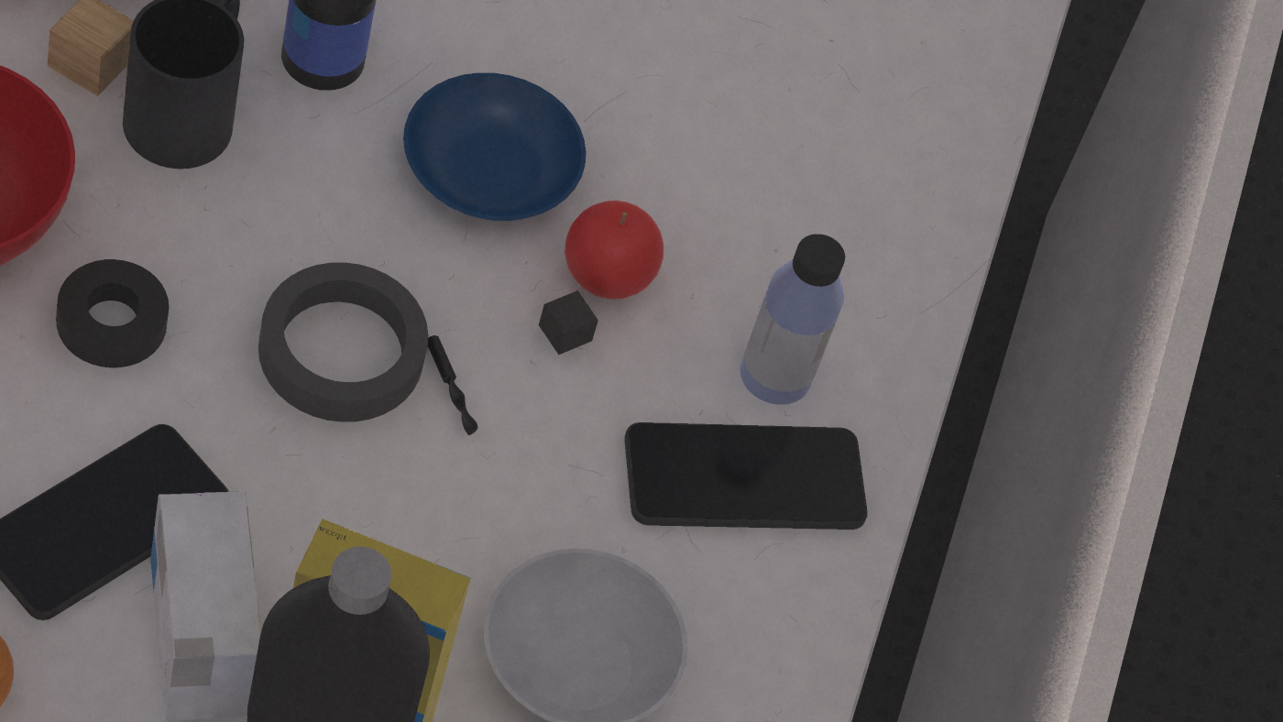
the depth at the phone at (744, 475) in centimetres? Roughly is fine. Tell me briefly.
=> Approximately 219 centimeters.
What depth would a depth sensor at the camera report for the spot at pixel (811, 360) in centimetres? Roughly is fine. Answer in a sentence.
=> I'd estimate 220 centimeters.
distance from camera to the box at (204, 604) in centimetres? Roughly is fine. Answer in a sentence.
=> That's 200 centimeters.
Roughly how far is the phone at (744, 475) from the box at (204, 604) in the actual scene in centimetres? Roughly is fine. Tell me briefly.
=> 37 centimeters or so.
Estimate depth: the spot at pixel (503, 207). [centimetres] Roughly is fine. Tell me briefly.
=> 228 centimeters.
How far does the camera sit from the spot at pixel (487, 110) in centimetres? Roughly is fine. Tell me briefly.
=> Depth: 232 centimeters.
